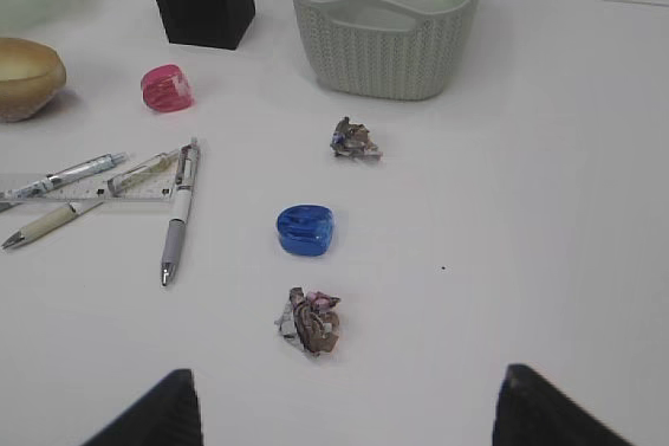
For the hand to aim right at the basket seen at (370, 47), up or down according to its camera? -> up
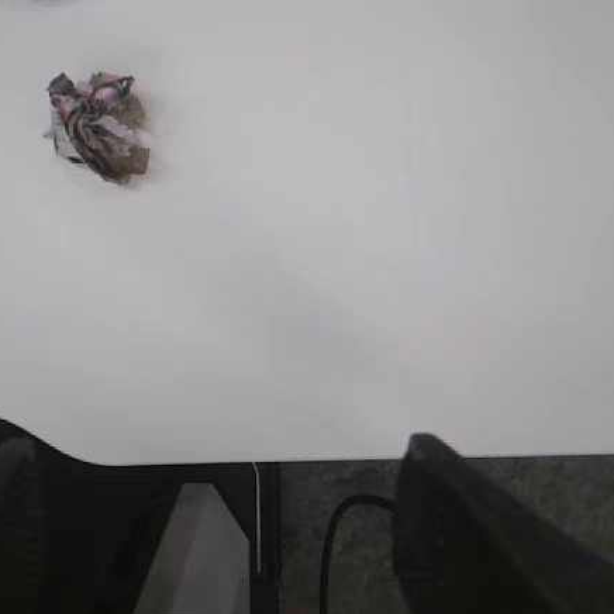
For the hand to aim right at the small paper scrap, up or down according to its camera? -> up
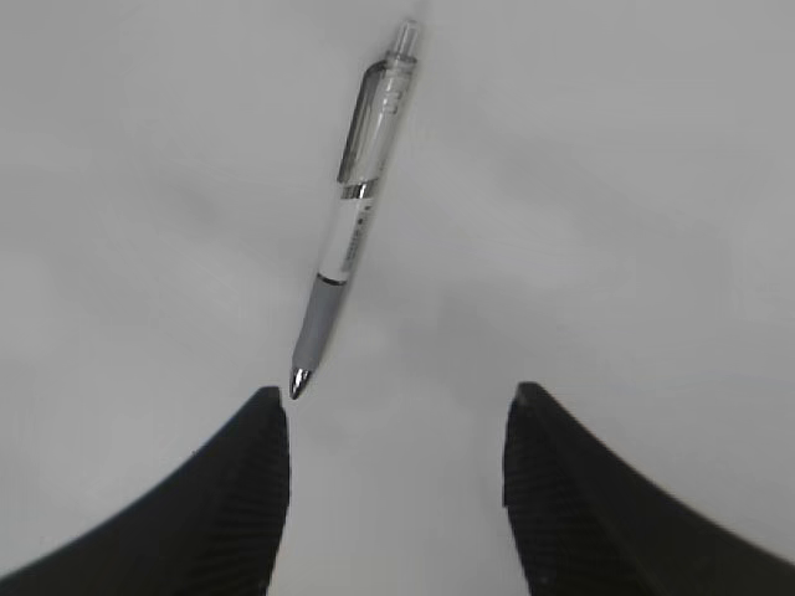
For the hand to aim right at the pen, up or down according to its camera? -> up
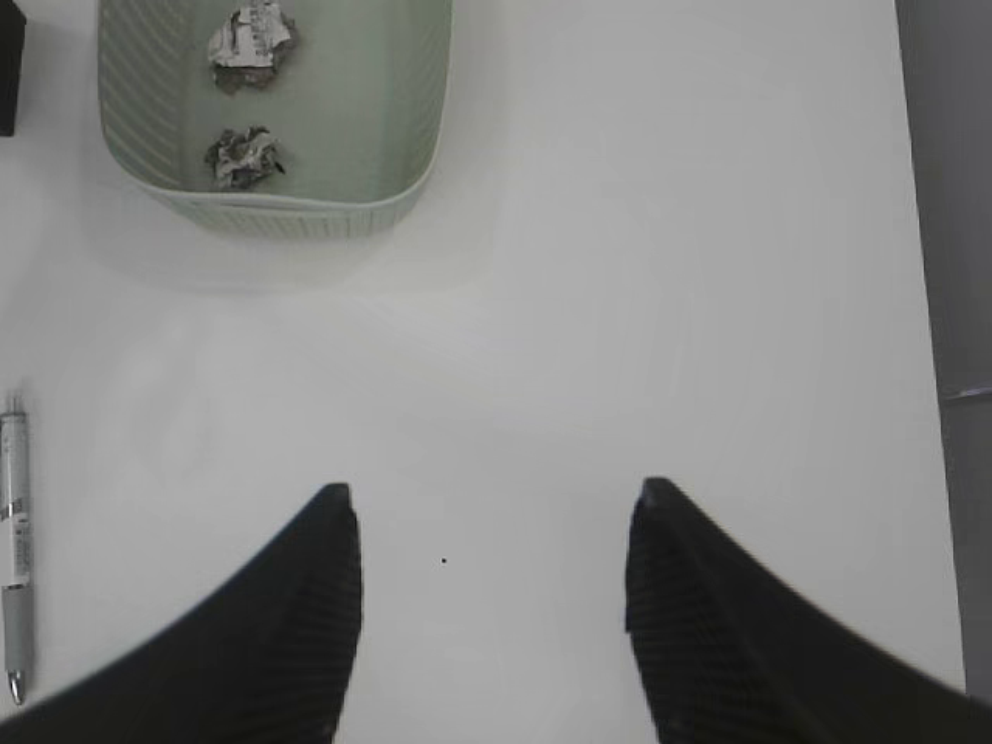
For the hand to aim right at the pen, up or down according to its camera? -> down
